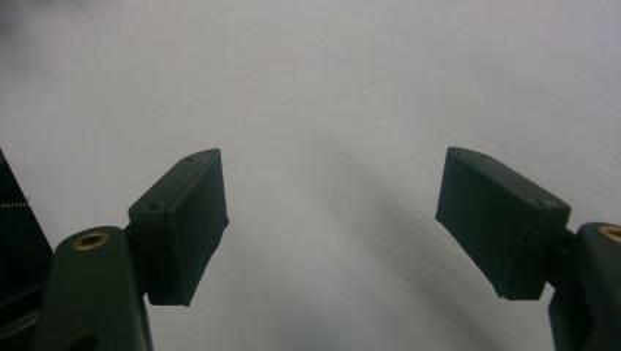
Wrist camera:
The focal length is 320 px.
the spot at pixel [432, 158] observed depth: 14.5 cm
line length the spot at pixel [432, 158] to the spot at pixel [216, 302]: 11.8 cm
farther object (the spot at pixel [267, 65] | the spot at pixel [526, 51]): the spot at pixel [267, 65]
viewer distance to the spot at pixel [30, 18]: 29.0 cm
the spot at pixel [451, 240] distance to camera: 12.9 cm
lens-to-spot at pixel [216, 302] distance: 14.5 cm
